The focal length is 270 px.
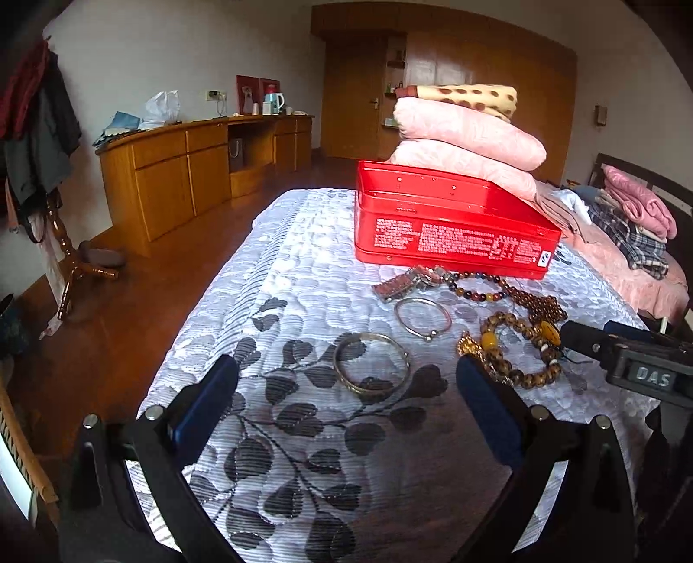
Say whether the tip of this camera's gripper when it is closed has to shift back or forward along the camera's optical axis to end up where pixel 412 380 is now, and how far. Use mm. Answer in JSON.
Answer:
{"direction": "forward", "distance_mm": 23}

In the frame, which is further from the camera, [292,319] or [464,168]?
[464,168]

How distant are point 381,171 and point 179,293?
1.003 meters

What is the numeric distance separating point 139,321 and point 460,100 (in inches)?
62.19

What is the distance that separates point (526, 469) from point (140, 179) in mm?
1562

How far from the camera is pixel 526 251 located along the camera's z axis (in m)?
0.249

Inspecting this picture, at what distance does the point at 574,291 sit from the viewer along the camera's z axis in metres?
0.257

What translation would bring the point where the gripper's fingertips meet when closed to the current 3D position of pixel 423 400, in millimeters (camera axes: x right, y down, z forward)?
(45, 34, 11)

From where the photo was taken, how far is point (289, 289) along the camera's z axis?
0.221 m

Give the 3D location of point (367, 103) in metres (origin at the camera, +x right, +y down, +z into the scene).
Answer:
(0.291, -2.677, 3.291)

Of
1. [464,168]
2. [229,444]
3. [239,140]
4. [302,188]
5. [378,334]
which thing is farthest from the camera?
[302,188]

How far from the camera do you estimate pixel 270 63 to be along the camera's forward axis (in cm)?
209.4

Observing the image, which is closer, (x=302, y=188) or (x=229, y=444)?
(x=229, y=444)

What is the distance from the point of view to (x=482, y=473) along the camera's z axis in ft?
0.330

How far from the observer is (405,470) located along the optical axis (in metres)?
0.106

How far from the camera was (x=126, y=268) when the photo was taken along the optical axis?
3.614 ft

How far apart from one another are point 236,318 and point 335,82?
4370 millimetres

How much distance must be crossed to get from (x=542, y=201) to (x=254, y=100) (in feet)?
8.810

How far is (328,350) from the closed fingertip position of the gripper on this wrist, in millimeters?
44

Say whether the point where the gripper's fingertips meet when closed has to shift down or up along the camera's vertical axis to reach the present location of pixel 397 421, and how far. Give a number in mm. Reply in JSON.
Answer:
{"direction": "down", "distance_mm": 40}

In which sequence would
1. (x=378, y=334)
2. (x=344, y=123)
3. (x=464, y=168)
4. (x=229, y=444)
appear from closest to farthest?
(x=229, y=444) → (x=378, y=334) → (x=464, y=168) → (x=344, y=123)

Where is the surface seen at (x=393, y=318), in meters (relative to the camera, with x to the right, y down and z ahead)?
(0.035, 0.026, 0.201)

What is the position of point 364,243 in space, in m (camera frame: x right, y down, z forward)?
(0.016, -0.040, 0.256)

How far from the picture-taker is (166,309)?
35.63 inches

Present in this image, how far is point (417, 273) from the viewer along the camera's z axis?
225 millimetres

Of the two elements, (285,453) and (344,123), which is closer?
(285,453)

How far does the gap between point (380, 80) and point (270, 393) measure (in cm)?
421.9
